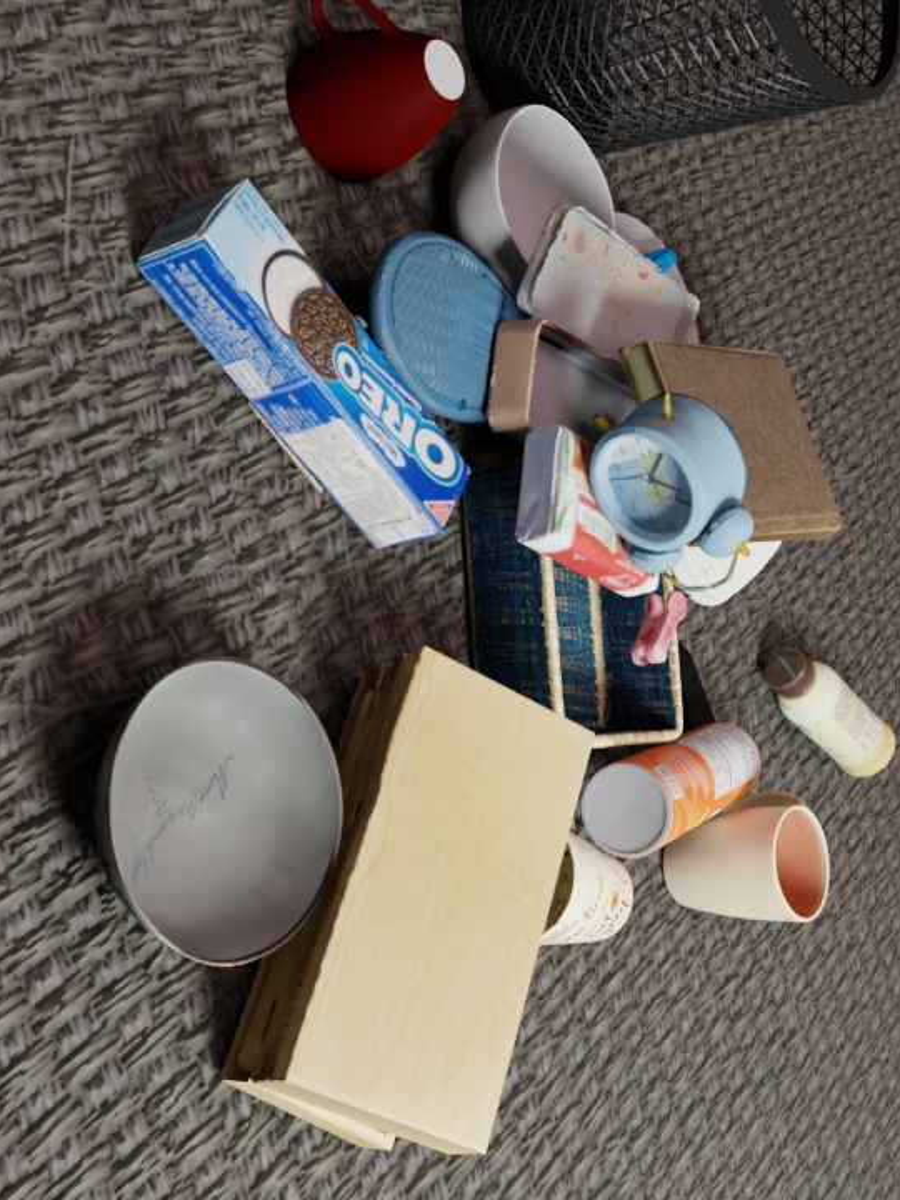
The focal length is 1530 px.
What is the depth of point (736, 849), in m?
1.103
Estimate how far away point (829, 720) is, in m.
1.293
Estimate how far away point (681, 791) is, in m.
1.042
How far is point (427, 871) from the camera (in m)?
0.803
